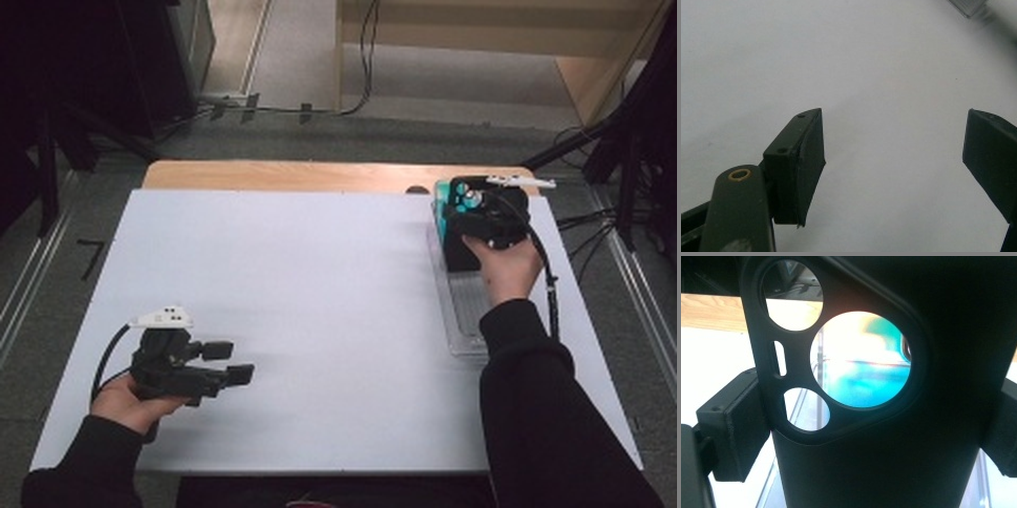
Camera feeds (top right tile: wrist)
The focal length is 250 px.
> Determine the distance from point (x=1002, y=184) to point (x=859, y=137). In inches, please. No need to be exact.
4 inches
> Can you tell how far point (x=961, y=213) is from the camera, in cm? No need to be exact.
18 centimetres
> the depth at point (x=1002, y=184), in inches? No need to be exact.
3 inches
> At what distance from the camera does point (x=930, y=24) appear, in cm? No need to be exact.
29 centimetres
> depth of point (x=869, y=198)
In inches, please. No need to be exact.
6 inches
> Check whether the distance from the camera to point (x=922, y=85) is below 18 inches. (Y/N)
Y
